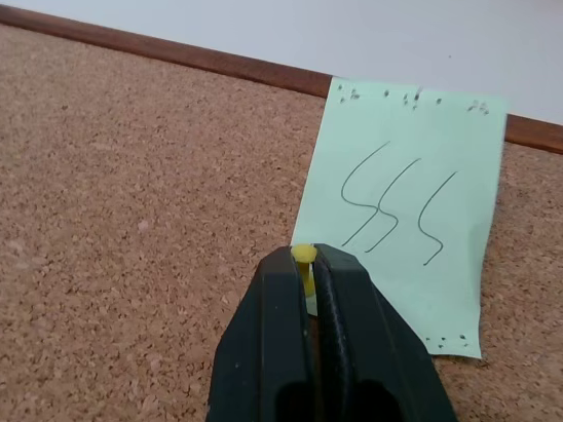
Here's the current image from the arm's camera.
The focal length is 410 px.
Estimate the distance between the camera and the surface at x=47, y=410. Answer in a sentence.
Answer:
The surface at x=47, y=410 sits 3 in from the camera.
Estimate the distance between the camera and the surface at x=490, y=360. Answer in a sentence.
Answer:
The surface at x=490, y=360 sits 4 in from the camera.
Estimate the distance between the camera and the corkboard located at x=92, y=213. Answer in a sentence.
Answer:
The corkboard located at x=92, y=213 sits 5 in from the camera.
Estimate the distance between the camera and the yellow pushpin located at x=302, y=256. Answer in a sentence.
Answer:
The yellow pushpin located at x=302, y=256 sits 4 in from the camera.
Estimate the distance between the camera and the surface at x=272, y=327. Answer in a sentence.
Answer:
The surface at x=272, y=327 sits 3 in from the camera.
Estimate the distance between the camera and the green note located at x=413, y=208. Answer in a sentence.
Answer:
The green note located at x=413, y=208 sits 4 in from the camera.
